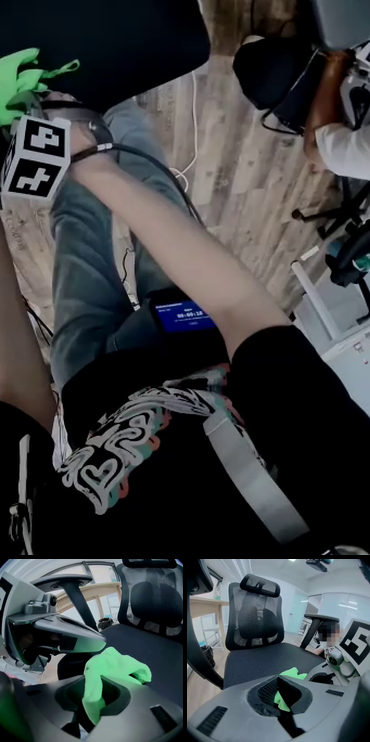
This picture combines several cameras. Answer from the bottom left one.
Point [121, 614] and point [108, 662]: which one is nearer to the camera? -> point [108, 662]
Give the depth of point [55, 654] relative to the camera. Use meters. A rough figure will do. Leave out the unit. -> 0.11
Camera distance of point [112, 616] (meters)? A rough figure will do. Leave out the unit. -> 1.16
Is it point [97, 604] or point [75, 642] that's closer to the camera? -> point [75, 642]
